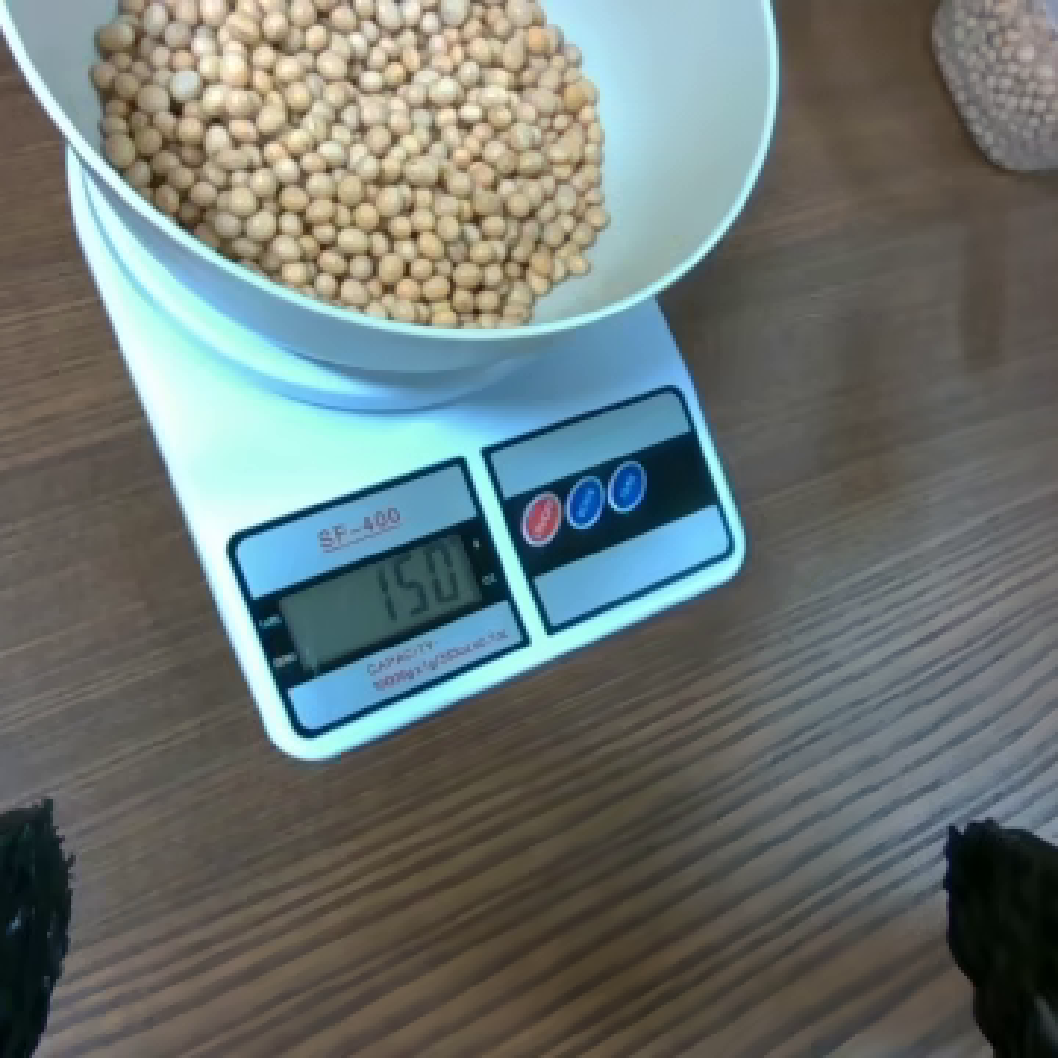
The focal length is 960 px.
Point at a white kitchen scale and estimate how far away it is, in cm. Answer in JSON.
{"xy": [454, 518], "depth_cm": 26.3}
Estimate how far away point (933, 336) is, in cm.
35.8
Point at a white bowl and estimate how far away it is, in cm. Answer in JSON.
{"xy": [677, 54], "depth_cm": 24.9}
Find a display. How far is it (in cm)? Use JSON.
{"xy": [407, 589], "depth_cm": 25.7}
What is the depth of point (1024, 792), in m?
0.330
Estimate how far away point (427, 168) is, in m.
0.235
